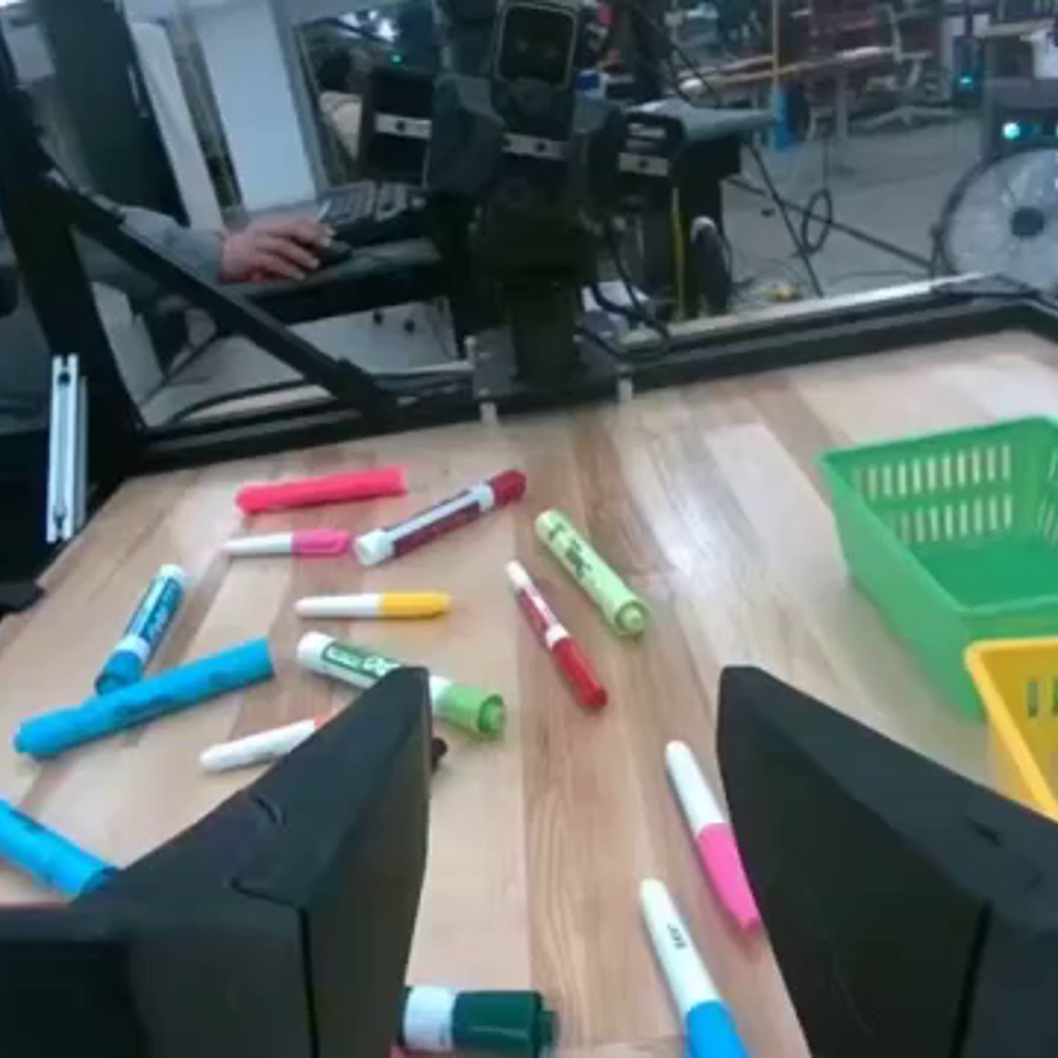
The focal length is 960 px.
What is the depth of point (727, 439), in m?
0.633
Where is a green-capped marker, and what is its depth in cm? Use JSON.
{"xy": [436, 1012], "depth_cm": 26.5}
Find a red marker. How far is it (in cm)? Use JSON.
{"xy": [533, 606], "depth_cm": 46.5}
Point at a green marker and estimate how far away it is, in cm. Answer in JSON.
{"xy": [618, 603], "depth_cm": 44.5}
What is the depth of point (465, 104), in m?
0.525
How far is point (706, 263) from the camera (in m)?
1.607
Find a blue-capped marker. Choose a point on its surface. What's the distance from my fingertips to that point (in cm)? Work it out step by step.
Where the fingertips would meet: at (574, 698), depth ≈ 10.9 cm
Blue-capped marker: at (227, 671), depth ≈ 45.6 cm
Ahead = object depth - fingertip depth = 45.6 - 10.9 = 34.7 cm
Right of the fingertips ≈ -13.2 cm
Down from the fingertips ≈ 4.6 cm
Total distance = √(ahead² + right² + down²) = √(34.7² + (-13.2)² + 4.6²) = 37.4 cm
